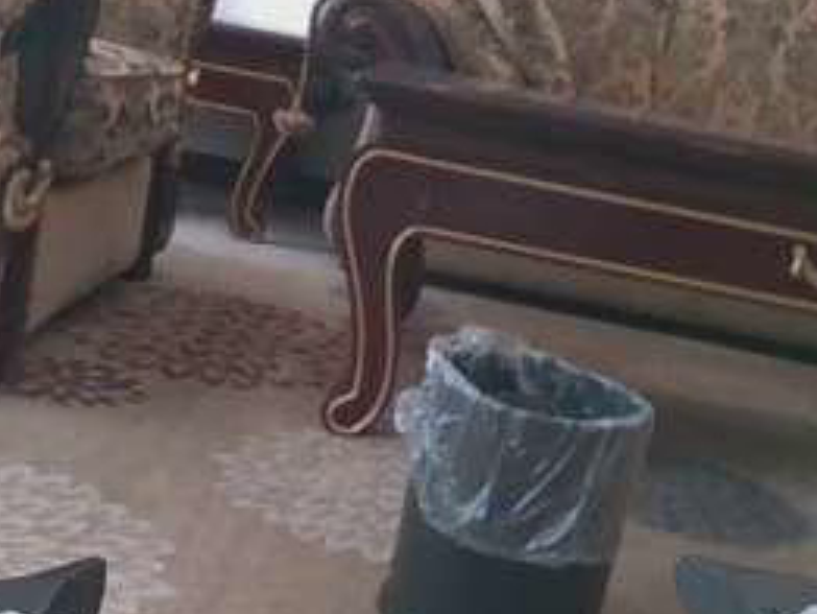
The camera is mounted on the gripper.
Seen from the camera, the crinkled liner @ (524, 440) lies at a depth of 111.0 cm.
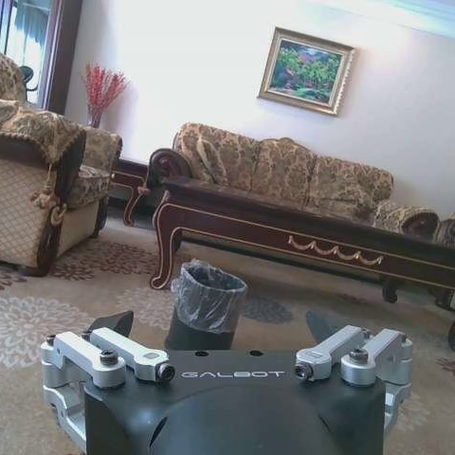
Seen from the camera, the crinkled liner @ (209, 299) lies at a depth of 112.8 cm.
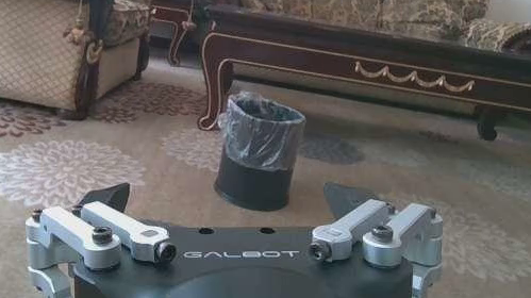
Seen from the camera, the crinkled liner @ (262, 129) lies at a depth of 111.2 cm.
